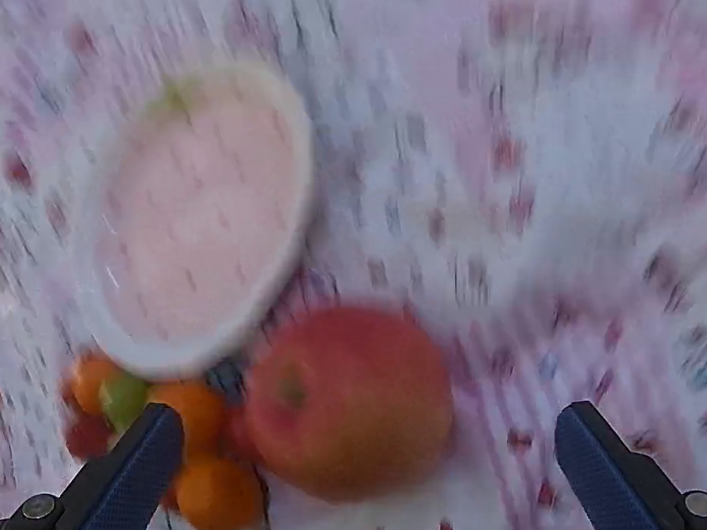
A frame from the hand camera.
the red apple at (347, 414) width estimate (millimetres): 71
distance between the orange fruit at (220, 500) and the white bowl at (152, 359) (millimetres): 90
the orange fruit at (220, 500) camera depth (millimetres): 182
